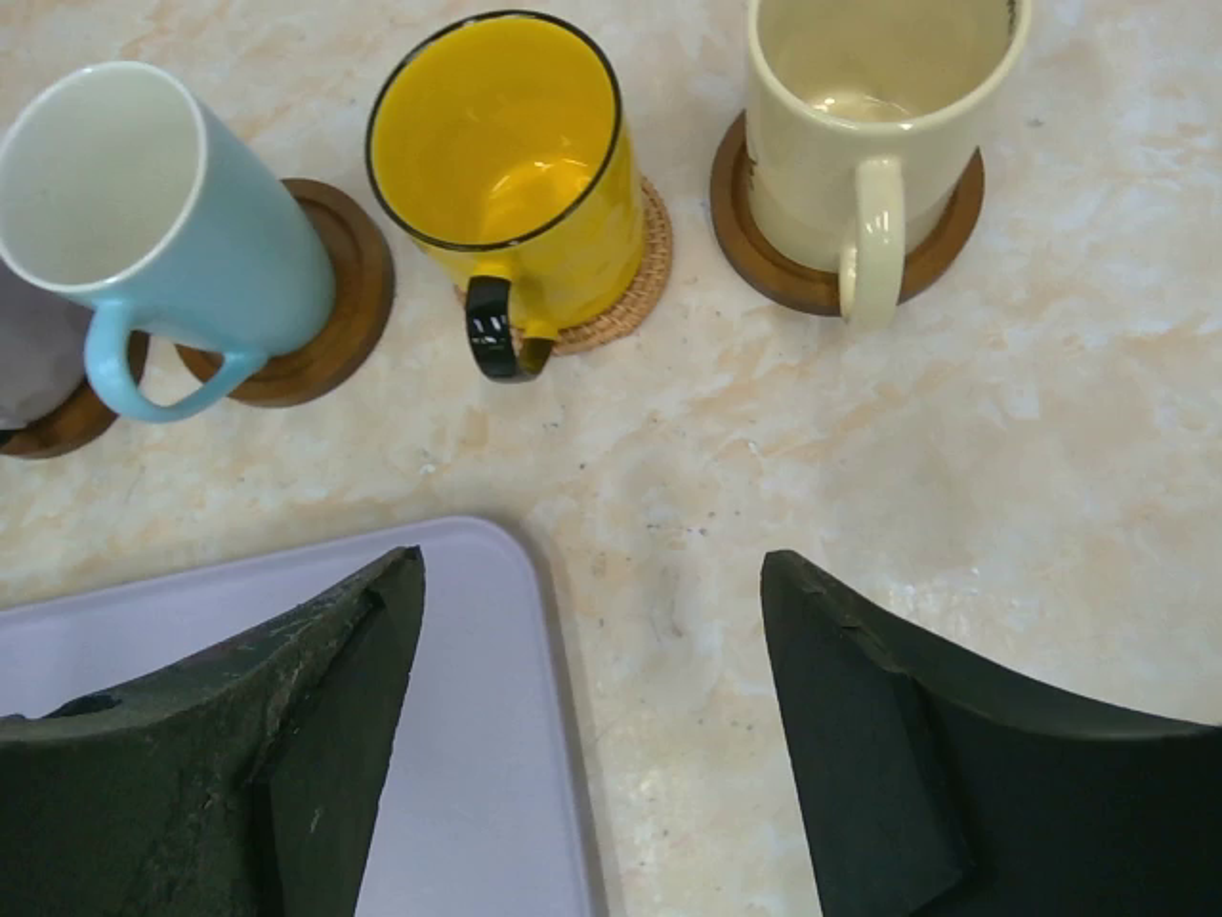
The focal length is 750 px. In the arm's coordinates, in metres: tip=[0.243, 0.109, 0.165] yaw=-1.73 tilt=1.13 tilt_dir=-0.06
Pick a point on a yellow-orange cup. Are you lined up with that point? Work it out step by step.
Yellow-orange cup: pixel (499, 151)
Where the gripper would land if it went straight down: (674, 610)
Error right in the picture ≈ -0.066 m
Error up in the picture ≈ 0.183 m
Picture right, in the arm's axes = (cos(yaw), sin(yaw)) = (cos(-1.73), sin(-1.73)) = (-0.159, -0.987)
Picture up, in the arm's axes = (-sin(yaw), cos(yaw)) = (0.987, -0.159)
Move = error right · picture right + error up · picture up = -0.066 · (-0.159, -0.987) + 0.183 · (0.987, -0.159) = (0.191, 0.036) m
New position = tip + move = (0.243, 0.109) + (0.191, 0.036) = (0.434, 0.145) m
Distance to move = √(0.191² + 0.036²) = 0.194 m
Lined up (within 0.02 m)? 0.194 ≥ 0.02, so no
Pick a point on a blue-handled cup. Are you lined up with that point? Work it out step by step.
Blue-handled cup: pixel (142, 214)
Where the gripper would land if it went straight down: (674, 610)
Error right in the picture ≈ -0.191 m
Error up in the picture ≈ 0.142 m
Picture right, in the arm's axes = (cos(yaw), sin(yaw)) = (cos(-1.73), sin(-1.73)) = (-0.159, -0.987)
Picture up, in the arm's axes = (-sin(yaw), cos(yaw)) = (0.987, -0.159)
Move = error right · picture right + error up · picture up = -0.191 · (-0.159, -0.987) + 0.142 · (0.987, -0.159) = (0.171, 0.166) m
New position = tip + move = (0.243, 0.109) + (0.171, 0.166) = (0.414, 0.275) m
Distance to move = √(0.171² + 0.166²) = 0.238 m
Lined up (within 0.02 m)? 0.238 ≥ 0.02, so no
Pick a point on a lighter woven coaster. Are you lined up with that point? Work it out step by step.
Lighter woven coaster: pixel (631, 310)
Where the gripper would land if it went straight down: (674, 610)
Error right in the picture ≈ -0.016 m
Error up in the picture ≈ 0.122 m
Picture right, in the arm's axes = (cos(yaw), sin(yaw)) = (cos(-1.73), sin(-1.73)) = (-0.159, -0.987)
Picture up, in the arm's axes = (-sin(yaw), cos(yaw)) = (0.987, -0.159)
Move = error right · picture right + error up · picture up = -0.016 · (-0.159, -0.987) + 0.122 · (0.987, -0.159) = (0.123, -0.004) m
New position = tip + move = (0.243, 0.109) + (0.123, -0.004) = (0.366, 0.105) m
Distance to move = √(0.123² + (-0.004)²) = 0.123 m
Lined up (within 0.02 m)? 0.123 ≥ 0.02, so no
